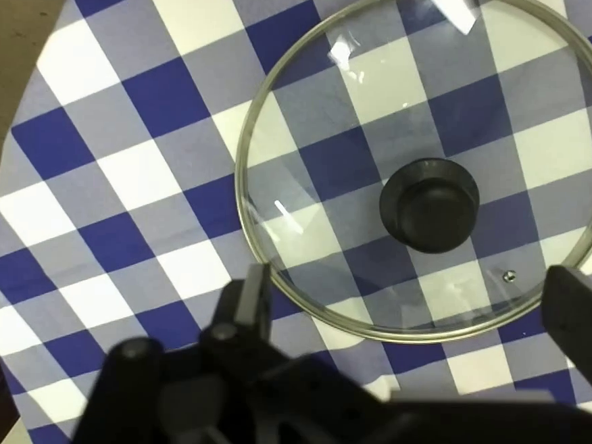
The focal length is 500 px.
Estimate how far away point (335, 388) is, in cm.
9.0
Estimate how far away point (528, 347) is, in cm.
37.9
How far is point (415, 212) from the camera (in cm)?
27.6
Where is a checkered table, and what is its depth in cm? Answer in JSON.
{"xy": [102, 278], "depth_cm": 37.9}
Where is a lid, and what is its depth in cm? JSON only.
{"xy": [432, 142], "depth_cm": 31.4}
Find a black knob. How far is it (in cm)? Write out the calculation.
Pixel: (436, 211)
Edge pixels: (387, 182), (474, 226)
Size in the image = √((474 - 387)² + (226 - 182)²) = 97 px
Physical size ≈ 5.5 cm
Depth = focal length × physical size / size in the image = 500 × 5.5 / 97 = 28.4 cm
